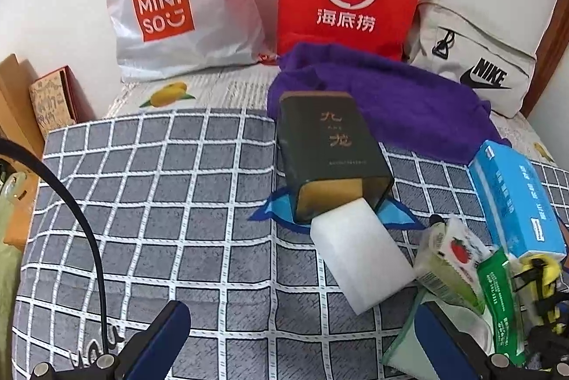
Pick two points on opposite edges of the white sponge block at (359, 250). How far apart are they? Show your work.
Actual size ~ 7.9 cm
Endpoints: (334, 209), (388, 297)
Apparent size = sqrt((388 - 334)**2 + (297 - 209)**2) = 103 px
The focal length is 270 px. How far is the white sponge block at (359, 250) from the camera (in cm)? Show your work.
Distance from the camera = focal length * actual size / apparent size = 270 * 7.9 / 103 = 20.7 cm
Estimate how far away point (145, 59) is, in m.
0.306
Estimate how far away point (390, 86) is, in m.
0.388
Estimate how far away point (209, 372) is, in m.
0.166
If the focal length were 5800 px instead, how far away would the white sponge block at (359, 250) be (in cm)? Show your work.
Distance from the camera = focal length * actual size / apparent size = 5800 * 7.9 / 103 = 444.9 cm
